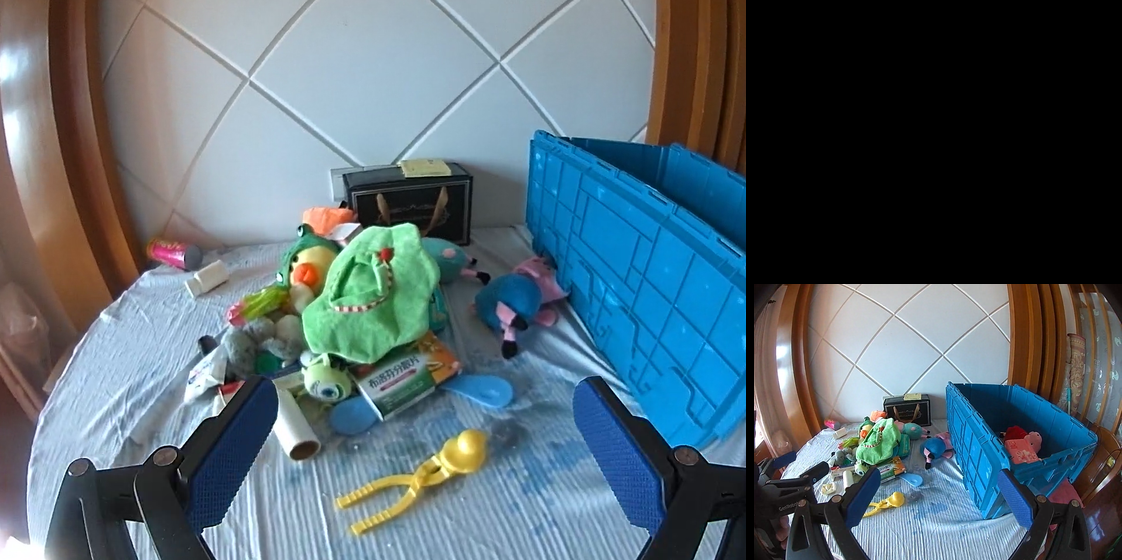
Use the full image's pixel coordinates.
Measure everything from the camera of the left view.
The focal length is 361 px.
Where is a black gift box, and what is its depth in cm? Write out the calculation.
Pixel: (409, 207)
Edge pixels: (345, 197), (471, 203)
Span in the image = √((471 - 345)² + (203 - 197)²) = 126 px
Actual span ≈ 29.8 cm
Depth = focal length × actual span / span in the image = 361 × 29.8 / 126 = 85.4 cm
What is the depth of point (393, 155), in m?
0.89
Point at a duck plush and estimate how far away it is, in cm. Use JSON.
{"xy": [302, 270], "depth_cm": 62.1}
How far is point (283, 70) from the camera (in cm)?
72.7
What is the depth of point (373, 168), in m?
0.87
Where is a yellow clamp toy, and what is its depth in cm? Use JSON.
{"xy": [426, 471], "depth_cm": 40.0}
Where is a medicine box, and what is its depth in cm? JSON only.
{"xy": [405, 382], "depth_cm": 50.2}
